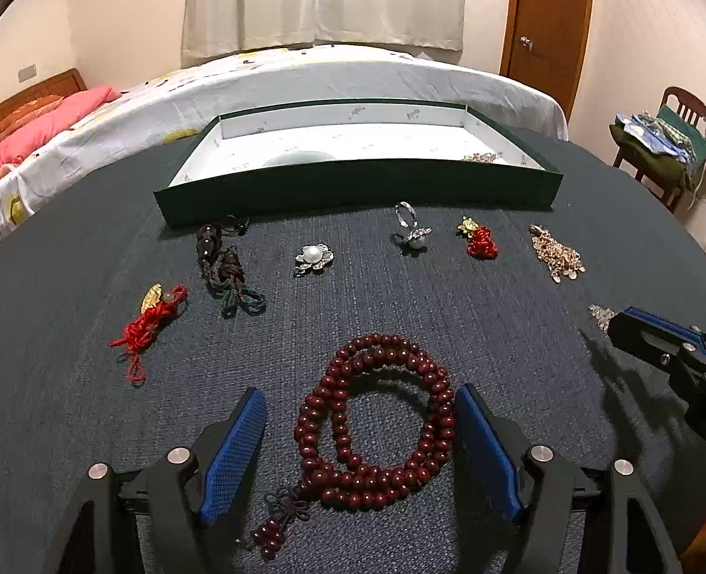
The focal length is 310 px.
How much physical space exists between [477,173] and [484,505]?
210 mm

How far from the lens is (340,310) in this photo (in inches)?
6.06

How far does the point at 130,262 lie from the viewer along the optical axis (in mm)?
185

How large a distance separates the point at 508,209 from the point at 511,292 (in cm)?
10.1

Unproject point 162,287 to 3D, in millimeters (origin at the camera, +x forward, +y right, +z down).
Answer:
(166, -118, -2)

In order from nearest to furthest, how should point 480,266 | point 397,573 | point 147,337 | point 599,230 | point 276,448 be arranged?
point 397,573 < point 276,448 < point 147,337 < point 480,266 < point 599,230

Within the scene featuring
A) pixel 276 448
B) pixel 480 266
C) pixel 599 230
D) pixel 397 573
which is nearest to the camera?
pixel 397 573

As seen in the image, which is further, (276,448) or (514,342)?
(514,342)

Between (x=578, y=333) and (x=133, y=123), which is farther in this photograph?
(x=133, y=123)

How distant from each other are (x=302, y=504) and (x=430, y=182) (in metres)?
0.209

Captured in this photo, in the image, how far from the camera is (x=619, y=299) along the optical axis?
0.161 metres

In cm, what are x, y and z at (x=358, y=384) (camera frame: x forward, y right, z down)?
(12.5, 0.2, 4.1)

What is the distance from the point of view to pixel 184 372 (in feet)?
0.418

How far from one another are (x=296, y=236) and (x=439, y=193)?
11.0 centimetres

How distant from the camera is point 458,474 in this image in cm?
9.7

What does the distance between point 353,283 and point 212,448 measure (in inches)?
4.44

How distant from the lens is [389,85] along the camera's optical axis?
488 millimetres

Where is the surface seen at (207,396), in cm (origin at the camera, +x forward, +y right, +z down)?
(12.0, -6.5, 4.7)

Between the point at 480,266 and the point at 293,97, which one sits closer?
the point at 480,266

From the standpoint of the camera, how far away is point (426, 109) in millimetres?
357

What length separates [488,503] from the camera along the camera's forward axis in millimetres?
88

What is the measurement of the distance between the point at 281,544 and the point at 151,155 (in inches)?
21.08

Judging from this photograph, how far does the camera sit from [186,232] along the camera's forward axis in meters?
0.205
